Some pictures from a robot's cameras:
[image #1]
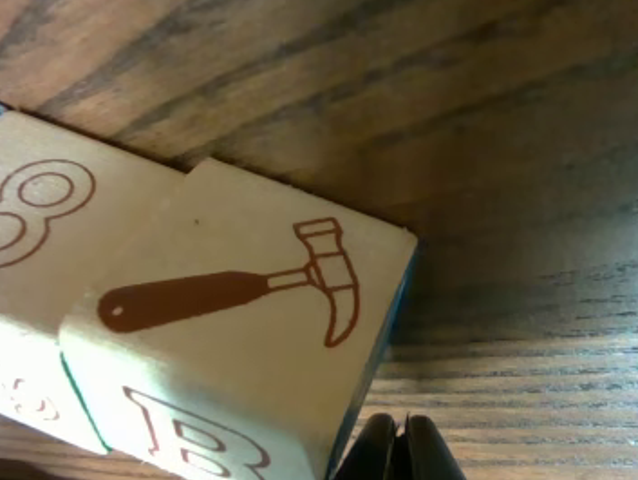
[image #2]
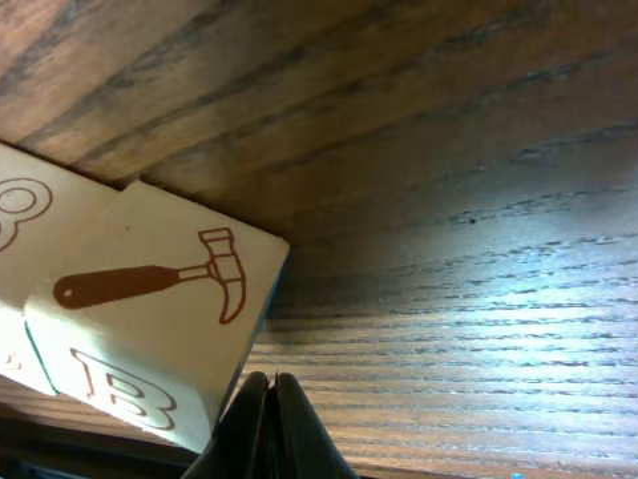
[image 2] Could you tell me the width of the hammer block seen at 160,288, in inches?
1.3 inches

